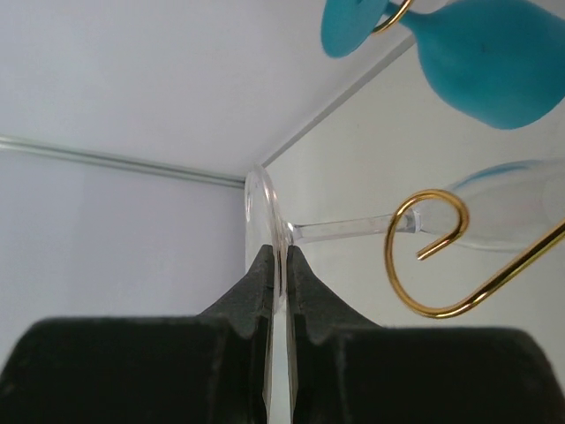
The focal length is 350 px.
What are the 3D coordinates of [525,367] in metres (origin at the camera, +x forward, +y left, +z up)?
(0.032, -0.023, -0.015)

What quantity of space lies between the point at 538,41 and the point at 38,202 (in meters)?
0.99

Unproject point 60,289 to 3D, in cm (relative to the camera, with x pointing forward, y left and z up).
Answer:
(82.0, 54.0, -18.6)

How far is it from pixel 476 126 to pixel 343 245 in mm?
294

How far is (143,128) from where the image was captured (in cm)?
81.0

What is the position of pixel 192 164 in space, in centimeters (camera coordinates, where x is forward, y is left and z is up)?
(100.7, 27.0, 13.7)

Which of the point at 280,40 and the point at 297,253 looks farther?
the point at 280,40

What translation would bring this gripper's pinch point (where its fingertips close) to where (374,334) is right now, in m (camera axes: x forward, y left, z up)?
(-0.116, -0.011, 0.005)

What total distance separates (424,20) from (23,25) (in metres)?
0.60

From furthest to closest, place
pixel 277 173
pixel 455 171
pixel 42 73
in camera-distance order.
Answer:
1. pixel 277 173
2. pixel 42 73
3. pixel 455 171

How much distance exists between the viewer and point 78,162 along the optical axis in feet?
2.98

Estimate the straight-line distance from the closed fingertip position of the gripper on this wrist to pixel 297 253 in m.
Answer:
0.02

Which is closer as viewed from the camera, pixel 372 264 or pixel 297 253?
pixel 297 253

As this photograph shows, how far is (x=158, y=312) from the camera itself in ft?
3.02

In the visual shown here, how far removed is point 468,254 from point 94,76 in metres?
0.69

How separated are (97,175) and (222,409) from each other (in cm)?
103.3

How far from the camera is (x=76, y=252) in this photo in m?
0.86

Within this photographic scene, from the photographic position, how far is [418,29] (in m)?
0.22

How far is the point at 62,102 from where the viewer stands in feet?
2.31

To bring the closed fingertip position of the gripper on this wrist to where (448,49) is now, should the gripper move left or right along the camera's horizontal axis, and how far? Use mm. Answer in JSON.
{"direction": "right", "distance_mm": 109}

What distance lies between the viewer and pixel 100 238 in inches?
35.11

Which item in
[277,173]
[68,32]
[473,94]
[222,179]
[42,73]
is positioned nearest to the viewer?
[473,94]

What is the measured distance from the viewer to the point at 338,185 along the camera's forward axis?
670 millimetres

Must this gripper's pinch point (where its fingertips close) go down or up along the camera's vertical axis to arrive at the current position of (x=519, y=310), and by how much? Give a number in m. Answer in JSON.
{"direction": "down", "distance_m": 0.089}

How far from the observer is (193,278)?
98.8cm

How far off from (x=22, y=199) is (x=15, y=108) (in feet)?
0.74

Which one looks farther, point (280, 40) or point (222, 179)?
point (222, 179)
